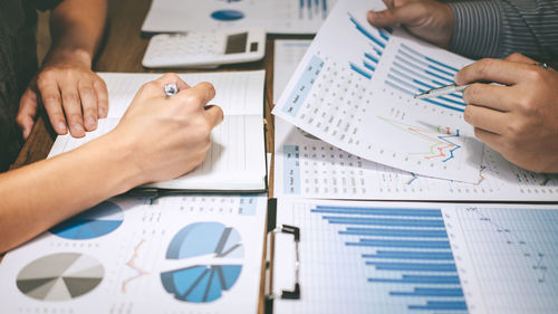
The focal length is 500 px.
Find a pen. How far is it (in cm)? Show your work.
Position in the image: (452, 88)
Endpoints: (413, 97), (547, 65)
Size in the image = √((547 − 413)² + (97 − 65)²) = 138 px
Actual size ≈ 14.3 cm
Distance from the camera = focal length × actual size / size in the image = 500 × 14.3 / 138 = 51.8 cm
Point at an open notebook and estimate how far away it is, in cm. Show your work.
Position in the image: (227, 138)
Endpoints: (57, 138), (262, 140)
Size in the image = √((262 − 57)² + (140 − 138)²) = 205 px
Actual size ≈ 20.4 cm
Distance from the camera = focal length × actual size / size in the image = 500 × 20.4 / 205 = 49.8 cm
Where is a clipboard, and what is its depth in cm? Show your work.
Position in the image: (272, 258)
Endpoints: (272, 312), (276, 199)
Size in the image = √((276 − 272)² + (312 − 199)²) = 113 px
Actual size ≈ 9.0 cm
Distance from the camera = focal length × actual size / size in the image = 500 × 9.0 / 113 = 39.8 cm
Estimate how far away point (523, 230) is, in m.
0.45
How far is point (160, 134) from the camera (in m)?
0.43
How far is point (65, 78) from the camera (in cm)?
54.5
